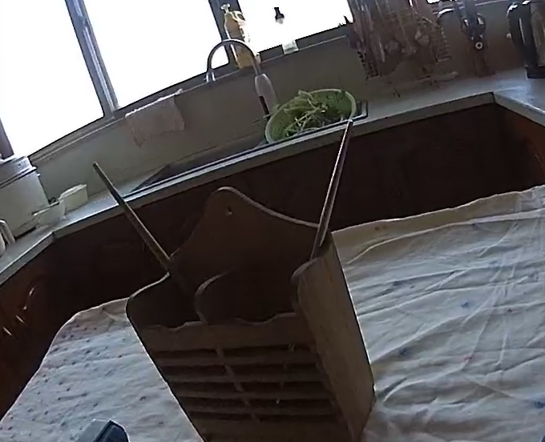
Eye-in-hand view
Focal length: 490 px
depth from camera for the spot at pixel (438,121)
Give it in meters. Number only.

1.244

Taking the spot at pixel (120,190) as the closer one, how much farther is the spot at pixel (11,74)? Give it in meters. Number only.

0.429

How far does the camera sit from the spot at pixel (532,91)? Give it in meters. Number only.

1.034

What's the z-distance of the spot at pixel (237,332) from the camera? Give it in meters. Number only.

0.313

dist the spot at pixel (66,359) to the spot at pixel (299,299)? Give it in meters. Number only.

0.505

Please tell me the depth of the spot at pixel (66,359) as seen from the camera. Give it in meters. Number only.

0.649

Give the depth of the spot at pixel (299,299) relative to the camera. Give it in meters. Number only.

0.285

